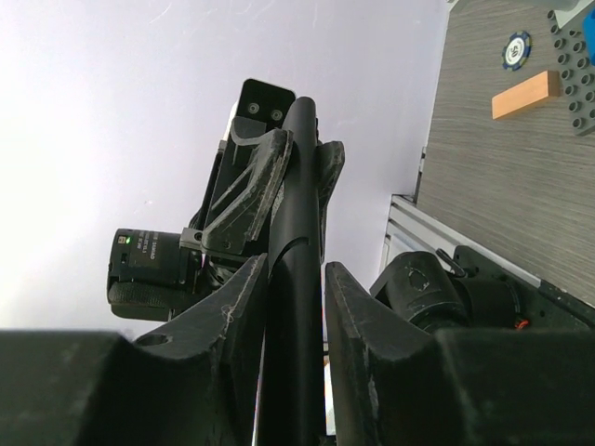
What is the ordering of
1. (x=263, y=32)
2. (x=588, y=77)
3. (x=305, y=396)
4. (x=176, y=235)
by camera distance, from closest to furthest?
(x=305, y=396) < (x=176, y=235) < (x=588, y=77) < (x=263, y=32)

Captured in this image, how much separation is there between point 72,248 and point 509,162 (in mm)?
611

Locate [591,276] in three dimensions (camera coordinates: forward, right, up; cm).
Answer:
(33.4, 24.9, -4.5)

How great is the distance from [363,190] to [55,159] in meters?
0.471

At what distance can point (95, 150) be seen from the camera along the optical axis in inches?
22.67

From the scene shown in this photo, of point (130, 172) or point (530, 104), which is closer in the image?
point (530, 104)

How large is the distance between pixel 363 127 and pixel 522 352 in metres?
0.643

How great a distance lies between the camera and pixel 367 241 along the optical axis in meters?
0.720

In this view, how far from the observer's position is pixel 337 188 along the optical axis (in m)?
0.674

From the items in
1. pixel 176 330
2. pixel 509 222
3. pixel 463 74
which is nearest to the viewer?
pixel 176 330

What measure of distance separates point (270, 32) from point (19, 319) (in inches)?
23.05

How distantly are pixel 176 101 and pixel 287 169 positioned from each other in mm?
470

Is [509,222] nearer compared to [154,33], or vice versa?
[509,222]

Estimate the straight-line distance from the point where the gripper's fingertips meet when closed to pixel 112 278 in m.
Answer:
0.176

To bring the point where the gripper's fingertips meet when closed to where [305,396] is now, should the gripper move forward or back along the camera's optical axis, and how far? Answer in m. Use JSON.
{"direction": "back", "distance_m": 0.044}

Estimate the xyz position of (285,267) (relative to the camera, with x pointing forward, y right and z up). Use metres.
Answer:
(0.132, -0.004, -0.014)

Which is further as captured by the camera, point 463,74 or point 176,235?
point 463,74

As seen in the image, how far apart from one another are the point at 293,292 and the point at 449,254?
45.6 centimetres

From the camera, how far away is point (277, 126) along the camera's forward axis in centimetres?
29.7

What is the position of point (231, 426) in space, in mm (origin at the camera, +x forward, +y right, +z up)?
(78, -13, -40)

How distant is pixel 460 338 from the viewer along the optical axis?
0.035 m

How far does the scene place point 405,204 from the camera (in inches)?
25.79

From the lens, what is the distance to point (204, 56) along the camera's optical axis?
1.855 ft

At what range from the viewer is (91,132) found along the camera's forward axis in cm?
56.7

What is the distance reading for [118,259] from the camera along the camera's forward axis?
0.272 m

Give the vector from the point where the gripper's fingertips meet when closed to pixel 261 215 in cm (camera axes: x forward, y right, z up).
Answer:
(3.5, -1.6, 2.1)

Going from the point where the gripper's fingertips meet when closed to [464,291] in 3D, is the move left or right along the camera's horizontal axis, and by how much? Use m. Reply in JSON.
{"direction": "right", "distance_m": 0.165}
